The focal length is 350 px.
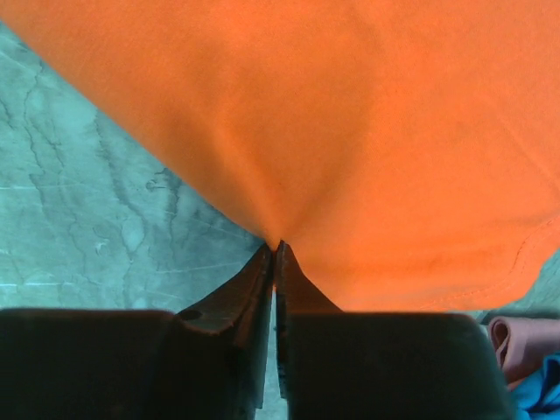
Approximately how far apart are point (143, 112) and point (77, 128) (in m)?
0.022

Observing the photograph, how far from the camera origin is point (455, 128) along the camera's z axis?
5.34 inches

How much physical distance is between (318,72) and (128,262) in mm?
102

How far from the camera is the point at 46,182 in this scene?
0.370 ft

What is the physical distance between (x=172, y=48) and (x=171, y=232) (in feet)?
0.220

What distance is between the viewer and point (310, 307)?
0.266 feet

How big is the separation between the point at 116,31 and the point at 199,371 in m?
0.092

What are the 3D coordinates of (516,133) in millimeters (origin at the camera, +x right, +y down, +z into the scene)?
(97, -32, 144)

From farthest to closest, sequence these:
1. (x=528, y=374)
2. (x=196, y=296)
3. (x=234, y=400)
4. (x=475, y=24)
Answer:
(x=528, y=374) → (x=196, y=296) → (x=475, y=24) → (x=234, y=400)

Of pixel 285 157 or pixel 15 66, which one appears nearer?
pixel 15 66

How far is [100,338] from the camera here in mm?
32

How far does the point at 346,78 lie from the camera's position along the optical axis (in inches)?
4.52

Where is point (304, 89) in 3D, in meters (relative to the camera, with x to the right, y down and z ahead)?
(0.006, -0.039, 0.114)

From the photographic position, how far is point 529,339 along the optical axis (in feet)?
0.671

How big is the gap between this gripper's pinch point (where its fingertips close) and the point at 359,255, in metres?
0.039

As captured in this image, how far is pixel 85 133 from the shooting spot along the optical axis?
10.7 cm

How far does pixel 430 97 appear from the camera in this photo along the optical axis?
126 mm

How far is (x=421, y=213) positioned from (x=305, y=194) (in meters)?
0.055

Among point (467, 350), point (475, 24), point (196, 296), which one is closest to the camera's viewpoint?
point (467, 350)

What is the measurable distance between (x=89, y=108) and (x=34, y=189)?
0.035 meters

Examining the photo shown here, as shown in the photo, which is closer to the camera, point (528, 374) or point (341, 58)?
point (341, 58)

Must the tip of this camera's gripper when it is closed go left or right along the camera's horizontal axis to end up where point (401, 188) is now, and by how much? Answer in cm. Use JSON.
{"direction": "right", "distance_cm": 5.3}

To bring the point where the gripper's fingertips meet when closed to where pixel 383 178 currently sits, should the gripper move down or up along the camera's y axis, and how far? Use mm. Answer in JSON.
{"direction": "up", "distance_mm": 30}

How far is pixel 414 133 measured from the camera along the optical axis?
13.2 centimetres

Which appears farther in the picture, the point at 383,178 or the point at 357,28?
the point at 383,178

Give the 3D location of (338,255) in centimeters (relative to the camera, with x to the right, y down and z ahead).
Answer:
(2.3, 2.1, 15.3)

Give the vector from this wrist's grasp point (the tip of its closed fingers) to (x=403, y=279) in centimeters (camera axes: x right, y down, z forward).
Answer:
(6.2, 1.6, 1.8)
